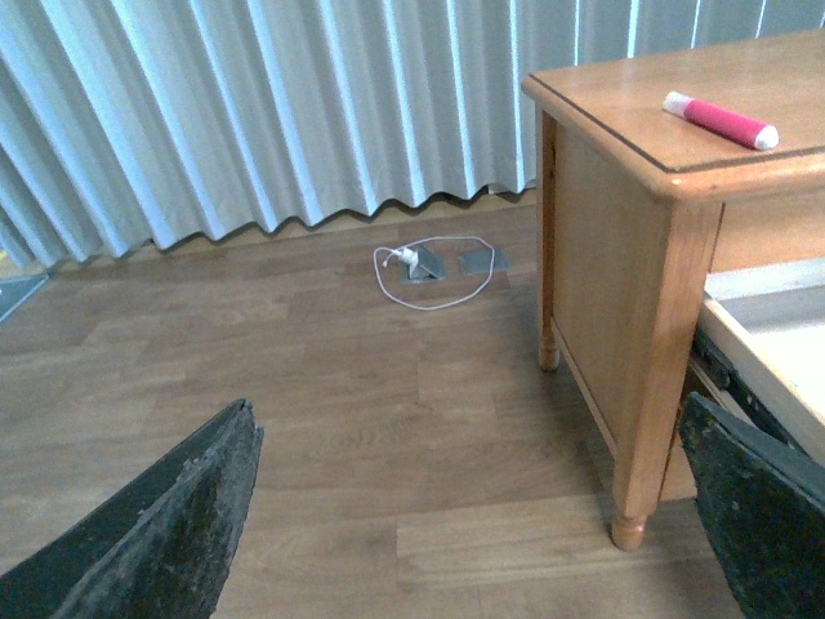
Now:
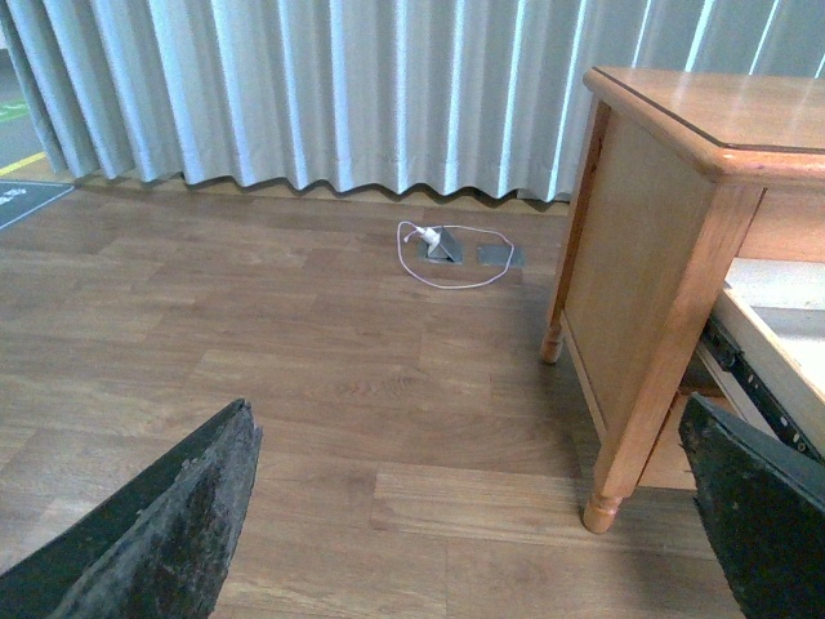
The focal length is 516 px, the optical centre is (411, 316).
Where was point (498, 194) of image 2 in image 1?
[468, 194]
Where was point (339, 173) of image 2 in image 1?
[306, 207]
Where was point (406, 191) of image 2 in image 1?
[377, 210]
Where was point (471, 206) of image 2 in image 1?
[444, 213]
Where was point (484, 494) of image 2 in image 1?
[507, 530]
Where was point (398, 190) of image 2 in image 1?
[369, 211]
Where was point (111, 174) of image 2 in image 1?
[81, 256]
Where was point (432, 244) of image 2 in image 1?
[412, 264]
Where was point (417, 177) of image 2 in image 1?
[384, 194]
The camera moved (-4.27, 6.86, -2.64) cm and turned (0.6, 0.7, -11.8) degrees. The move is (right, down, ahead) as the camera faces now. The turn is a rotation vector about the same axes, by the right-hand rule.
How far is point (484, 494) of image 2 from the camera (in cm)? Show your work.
Match in image 1: (507, 530)
Lens distortion: small
With the camera's turn undone = (507, 530) rotated by (-0.6, -0.7, 11.8) degrees = (455, 551)
Shift in y = 551 - 494 = 57 px
Pixels from centre = 551 - 316 = 235 px
Depth = (focal length * move down - pixels from centre * move ahead) / shift = (516 * 6.86 - 235 * (-2.64)) / 57 = (3539.76 - (-620.4)) / 57 = 4160.16 / 57 = 73.0 cm
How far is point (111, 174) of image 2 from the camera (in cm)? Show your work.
Match in image 1: (81, 256)
Lens distortion: small
With the camera's turn undone = (81, 256) rotated by (-0.6, -0.7, 11.8) degrees = (92, 194)
Shift in y = 194 - 174 = 20 px
Pixels from centre = 194 - 316 = -122 px
Depth = (focal length * move down - pixels from centre * move ahead) / shift = (516 * 6.86 - (-122) * (-2.64)) / 20 = (3539.76 - 322.08) / 20 = 3217.68 / 20 = 160.9 cm
